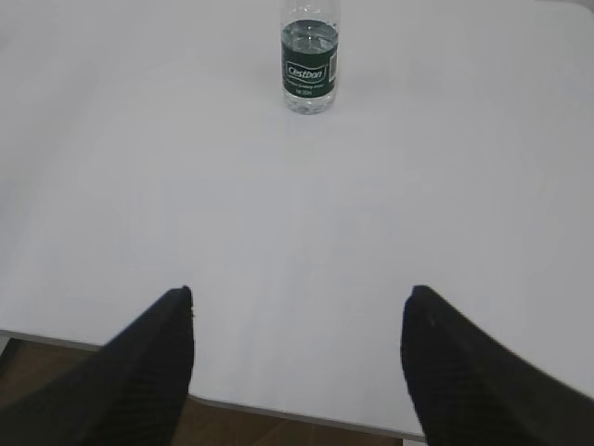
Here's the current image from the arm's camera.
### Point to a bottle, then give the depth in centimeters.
(309, 57), 44.9 cm

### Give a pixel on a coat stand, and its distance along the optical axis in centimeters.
This image doesn't seem to have a coat stand in it.

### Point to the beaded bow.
This photo doesn't show any beaded bow.

